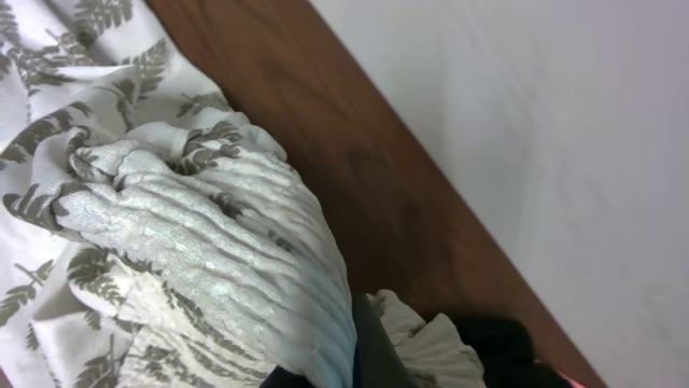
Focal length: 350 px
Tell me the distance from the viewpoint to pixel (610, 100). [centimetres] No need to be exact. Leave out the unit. 30
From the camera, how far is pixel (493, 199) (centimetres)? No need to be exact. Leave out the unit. 45
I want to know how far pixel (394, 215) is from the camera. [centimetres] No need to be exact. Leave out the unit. 40
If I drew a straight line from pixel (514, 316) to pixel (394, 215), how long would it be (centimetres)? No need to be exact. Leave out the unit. 21
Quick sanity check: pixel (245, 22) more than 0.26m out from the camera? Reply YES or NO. YES
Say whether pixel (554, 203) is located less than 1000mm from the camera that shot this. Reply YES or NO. YES
